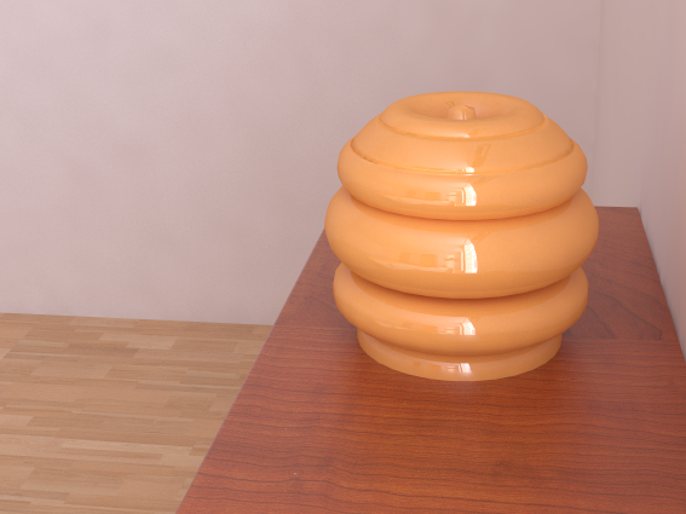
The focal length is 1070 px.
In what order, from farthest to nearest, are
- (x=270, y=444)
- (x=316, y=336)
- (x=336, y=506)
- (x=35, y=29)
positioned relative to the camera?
(x=35, y=29) → (x=316, y=336) → (x=270, y=444) → (x=336, y=506)

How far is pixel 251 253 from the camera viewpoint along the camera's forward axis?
254 centimetres

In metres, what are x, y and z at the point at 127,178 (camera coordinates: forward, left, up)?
(2.52, 0.51, 0.18)

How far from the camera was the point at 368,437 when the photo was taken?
907 mm

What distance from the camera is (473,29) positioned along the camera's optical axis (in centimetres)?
226

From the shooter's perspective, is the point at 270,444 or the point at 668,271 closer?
the point at 270,444

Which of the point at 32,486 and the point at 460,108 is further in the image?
the point at 32,486

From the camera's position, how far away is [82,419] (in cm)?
220

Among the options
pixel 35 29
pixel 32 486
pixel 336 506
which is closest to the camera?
pixel 336 506

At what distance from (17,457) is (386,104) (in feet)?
3.46

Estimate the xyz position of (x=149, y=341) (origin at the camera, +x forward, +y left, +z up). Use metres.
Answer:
(2.53, 0.45, -0.20)

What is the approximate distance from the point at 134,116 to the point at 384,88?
582 mm

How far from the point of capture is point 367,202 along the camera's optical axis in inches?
38.2

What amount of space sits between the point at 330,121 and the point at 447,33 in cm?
32

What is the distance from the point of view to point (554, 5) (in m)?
2.22

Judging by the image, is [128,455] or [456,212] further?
[128,455]

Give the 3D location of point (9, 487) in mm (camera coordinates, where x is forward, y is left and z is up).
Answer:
(1971, 606, -419)

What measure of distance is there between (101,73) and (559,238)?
1.71m

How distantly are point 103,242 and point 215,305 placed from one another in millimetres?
310

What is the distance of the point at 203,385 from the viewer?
2.32 m

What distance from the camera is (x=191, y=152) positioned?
97.2 inches

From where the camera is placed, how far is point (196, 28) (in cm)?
236

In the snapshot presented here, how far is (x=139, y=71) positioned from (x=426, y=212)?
1625mm
